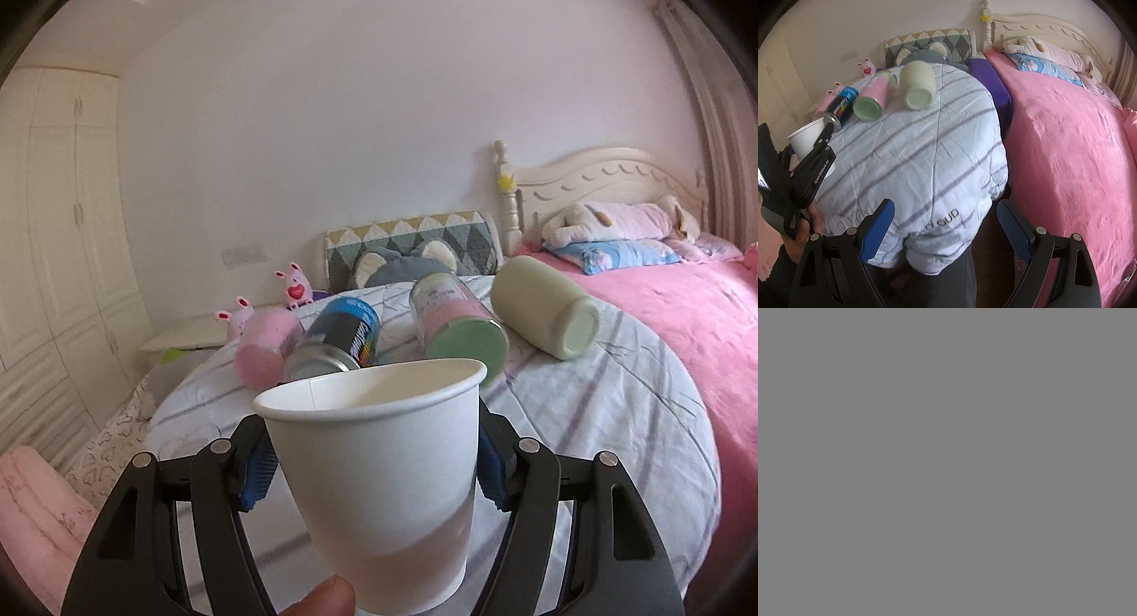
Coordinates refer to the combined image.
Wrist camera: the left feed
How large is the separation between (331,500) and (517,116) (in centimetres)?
151.0

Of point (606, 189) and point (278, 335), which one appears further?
point (606, 189)

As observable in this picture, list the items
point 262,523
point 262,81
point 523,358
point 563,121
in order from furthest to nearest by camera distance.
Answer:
point 262,81, point 563,121, point 523,358, point 262,523

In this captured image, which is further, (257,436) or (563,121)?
(563,121)

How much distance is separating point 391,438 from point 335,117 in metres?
1.415

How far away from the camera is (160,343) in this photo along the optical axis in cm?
126.7

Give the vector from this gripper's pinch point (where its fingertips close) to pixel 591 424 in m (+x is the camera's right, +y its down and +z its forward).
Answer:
(0.142, 0.038, 0.009)

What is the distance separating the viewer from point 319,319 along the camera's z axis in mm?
254

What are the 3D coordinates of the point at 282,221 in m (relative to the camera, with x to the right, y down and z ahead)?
(-0.436, -0.437, 1.326)

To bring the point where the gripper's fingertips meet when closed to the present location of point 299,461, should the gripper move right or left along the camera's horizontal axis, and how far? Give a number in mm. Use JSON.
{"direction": "left", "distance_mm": 18}

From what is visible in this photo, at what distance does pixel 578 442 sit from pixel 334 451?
0.520 ft

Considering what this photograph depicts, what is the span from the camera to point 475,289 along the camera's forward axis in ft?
1.397

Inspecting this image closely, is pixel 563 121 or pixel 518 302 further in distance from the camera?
pixel 563 121

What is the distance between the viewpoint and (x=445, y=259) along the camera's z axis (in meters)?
1.004

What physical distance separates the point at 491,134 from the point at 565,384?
50.75 inches

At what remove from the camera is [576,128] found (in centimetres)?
97.2

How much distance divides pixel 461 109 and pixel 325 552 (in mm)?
1448

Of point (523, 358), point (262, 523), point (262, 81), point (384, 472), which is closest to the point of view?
point (384, 472)

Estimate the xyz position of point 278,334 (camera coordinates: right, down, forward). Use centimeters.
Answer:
(-9.1, 2.2, 27.1)

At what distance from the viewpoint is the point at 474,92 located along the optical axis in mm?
999

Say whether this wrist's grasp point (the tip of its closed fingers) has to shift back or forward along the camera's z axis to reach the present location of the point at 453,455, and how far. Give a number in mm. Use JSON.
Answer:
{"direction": "back", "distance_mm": 62}

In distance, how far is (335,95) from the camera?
108.3cm

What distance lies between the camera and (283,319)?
0.293 m

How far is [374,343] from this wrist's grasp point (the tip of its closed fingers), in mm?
129

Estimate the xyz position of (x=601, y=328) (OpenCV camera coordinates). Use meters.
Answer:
(0.244, 0.018, 0.239)

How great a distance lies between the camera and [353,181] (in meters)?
1.226

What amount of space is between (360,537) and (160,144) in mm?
2049
